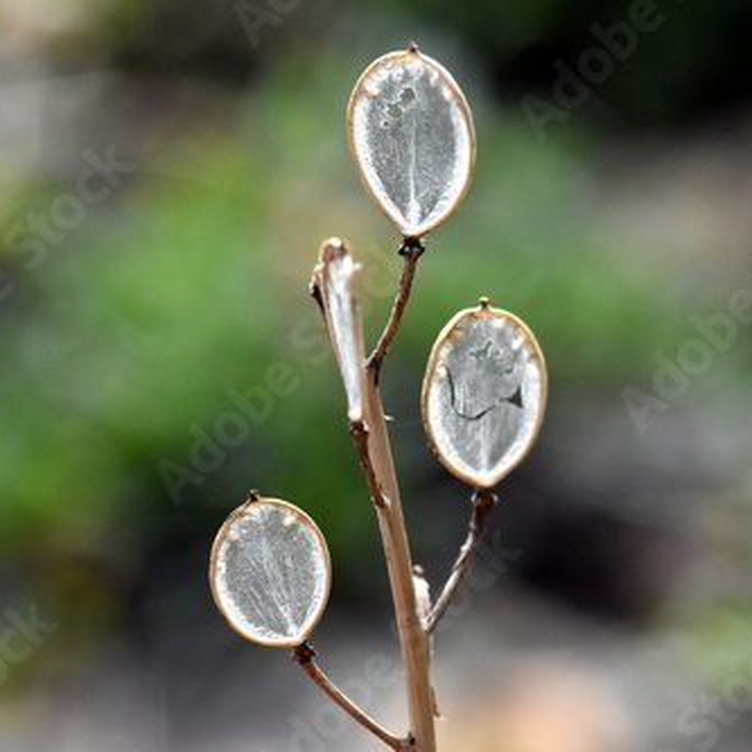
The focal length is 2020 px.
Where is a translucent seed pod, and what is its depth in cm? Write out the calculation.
Location: (412, 138)
Opposite edges: (398, 53), (425, 233)
Size in pixels = √((425 - 398)² + (233 - 53)²) = 182 px
Actual size ≈ 1.3 cm
Distance = focal length × actual size / size in pixels = 2020 × 1.3 / 182 = 14.4 cm
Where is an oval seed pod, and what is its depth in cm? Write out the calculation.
Location: (484, 394)
Opposite edges: (477, 486), (486, 299)
Size in pixels = √((486 - 477)² + (486 - 299)²) = 187 px
Actual size ≈ 1.4 cm
Distance = focal length × actual size / size in pixels = 2020 × 1.4 / 187 = 15.1 cm
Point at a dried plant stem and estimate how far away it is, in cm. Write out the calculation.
Location: (466, 554)
Opposite edges: (430, 633), (491, 491)
Size in pixels = √((491 - 430)² + (633 - 491)²) = 155 px
Actual size ≈ 1.2 cm
Distance = focal length × actual size / size in pixels = 2020 × 1.2 / 155 = 15.6 cm
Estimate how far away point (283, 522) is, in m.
0.15
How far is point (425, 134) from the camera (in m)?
0.15
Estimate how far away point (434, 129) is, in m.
0.15
